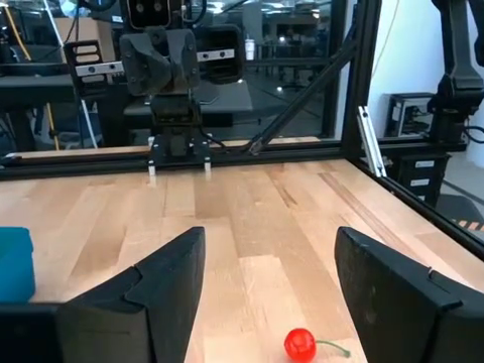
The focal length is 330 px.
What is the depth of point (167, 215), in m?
0.48
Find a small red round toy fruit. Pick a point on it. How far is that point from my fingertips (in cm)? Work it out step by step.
Where the fingertips would meet: at (273, 241), depth ≈ 11.0 cm
Small red round toy fruit: at (298, 341), depth ≈ 25.4 cm
Ahead = object depth - fingertip depth = 25.4 - 11.0 = 14.4 cm
Right of the fingertips ≈ 3.4 cm
Down from the fingertips ≈ 10.3 cm
Distance = √(ahead² + right² + down²) = √(14.4² + 3.4² + 10.3²) = 18.0 cm
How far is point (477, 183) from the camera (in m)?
2.53
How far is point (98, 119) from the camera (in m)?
0.93
